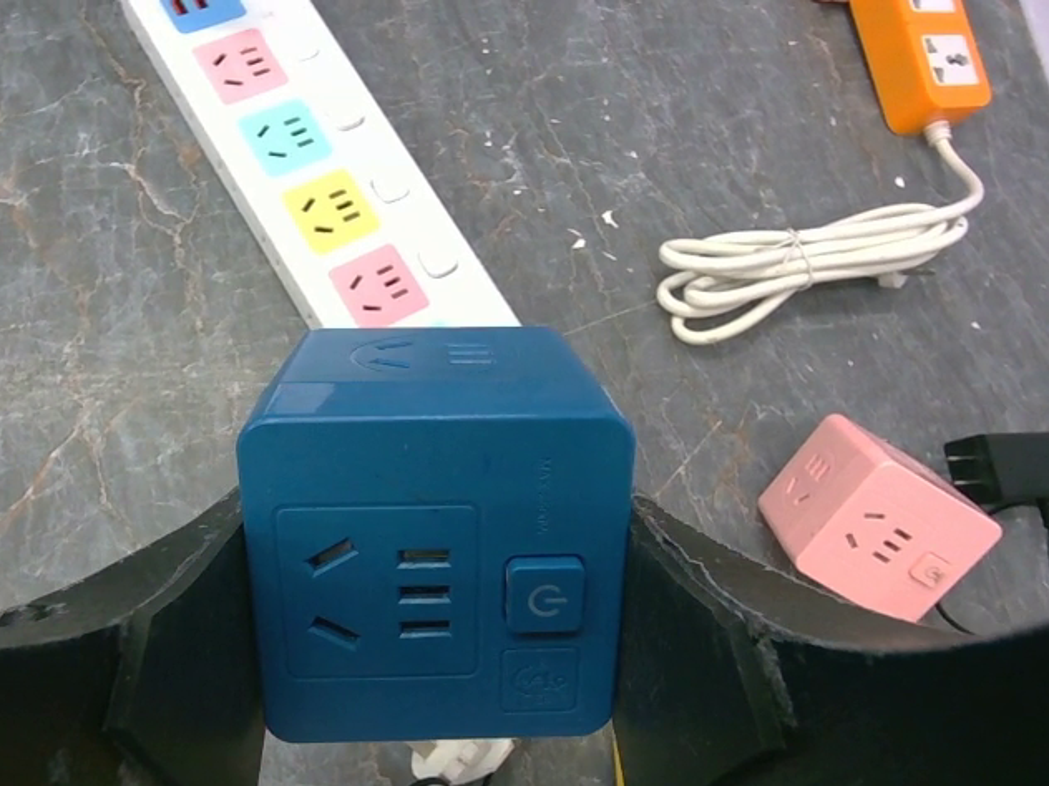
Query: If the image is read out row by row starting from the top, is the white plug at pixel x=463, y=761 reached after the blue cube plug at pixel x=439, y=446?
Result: Yes.
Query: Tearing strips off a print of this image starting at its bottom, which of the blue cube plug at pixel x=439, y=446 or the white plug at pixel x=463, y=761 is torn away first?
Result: The white plug.
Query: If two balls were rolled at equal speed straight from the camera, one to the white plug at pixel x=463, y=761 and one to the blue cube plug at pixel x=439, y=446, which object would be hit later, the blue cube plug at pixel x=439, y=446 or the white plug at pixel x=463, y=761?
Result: The white plug.
